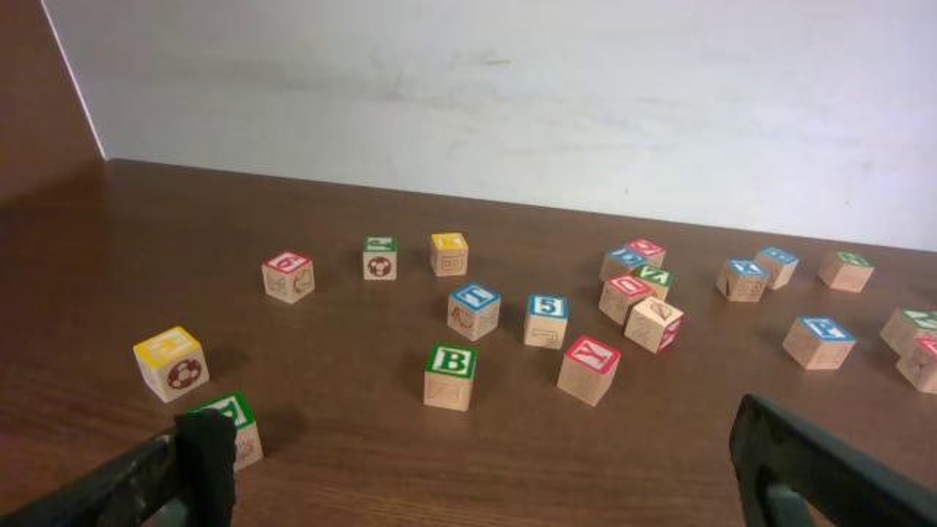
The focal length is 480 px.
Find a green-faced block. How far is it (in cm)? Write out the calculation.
Position in the image: (454, 357)
Edges: (431, 356), (474, 363)
Size in pixels = √((474 − 431)² + (363 − 356)²) = 44 px
True size ≈ 2.9 cm
Distance from the camera = focal length × true size ÷ size in pixels = 480 × 2.9 ÷ 44 = 31.6 cm
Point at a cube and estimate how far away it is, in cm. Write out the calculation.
Position in the image: (170, 357)
Edges: (160, 335), (185, 393)
Size in pixels = √((185 − 160)² + (393 − 335)²) = 63 px
True size ≈ 4.1 cm
Distance from the camera = focal length × true size ÷ size in pixels = 480 × 4.1 ÷ 63 = 31.2 cm
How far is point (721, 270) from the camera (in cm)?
51.6
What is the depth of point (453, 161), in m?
0.611
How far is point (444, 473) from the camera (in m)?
0.278
